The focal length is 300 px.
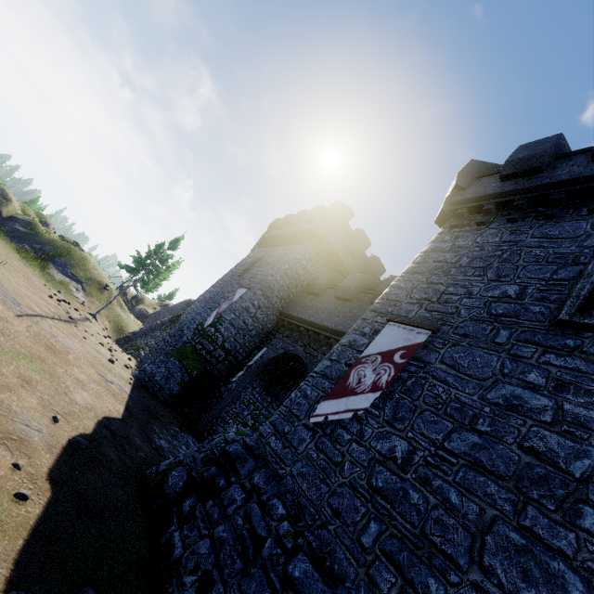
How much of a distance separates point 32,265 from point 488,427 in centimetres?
2737

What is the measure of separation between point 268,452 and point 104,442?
446 centimetres

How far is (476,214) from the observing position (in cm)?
1133

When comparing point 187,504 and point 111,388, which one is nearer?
point 187,504

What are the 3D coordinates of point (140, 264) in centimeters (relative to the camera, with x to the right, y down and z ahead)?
(-2017, -413, 3831)

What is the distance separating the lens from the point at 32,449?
5.82 meters

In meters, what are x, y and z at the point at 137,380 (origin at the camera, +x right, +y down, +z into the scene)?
(-8.12, 4.29, 15.16)

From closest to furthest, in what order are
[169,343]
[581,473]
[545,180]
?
1. [581,473]
2. [545,180]
3. [169,343]

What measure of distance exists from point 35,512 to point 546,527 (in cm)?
772

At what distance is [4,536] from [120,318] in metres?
25.1

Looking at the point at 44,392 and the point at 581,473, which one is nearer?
the point at 581,473

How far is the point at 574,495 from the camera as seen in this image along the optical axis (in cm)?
422

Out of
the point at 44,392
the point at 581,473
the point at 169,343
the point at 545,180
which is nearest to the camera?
the point at 581,473

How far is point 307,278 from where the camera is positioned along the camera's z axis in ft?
69.4

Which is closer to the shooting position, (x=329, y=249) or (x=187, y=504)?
(x=187, y=504)

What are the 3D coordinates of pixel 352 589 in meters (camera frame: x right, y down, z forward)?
(0.89, 4.70, 4.77)

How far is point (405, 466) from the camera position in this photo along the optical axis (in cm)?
581

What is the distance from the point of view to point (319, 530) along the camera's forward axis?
19.0ft

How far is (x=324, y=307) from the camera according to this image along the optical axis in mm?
17234

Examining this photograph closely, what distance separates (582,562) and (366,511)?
9.91 ft

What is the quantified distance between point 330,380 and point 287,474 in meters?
2.78

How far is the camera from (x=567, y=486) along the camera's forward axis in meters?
4.32

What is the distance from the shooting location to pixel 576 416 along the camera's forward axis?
4.89 metres
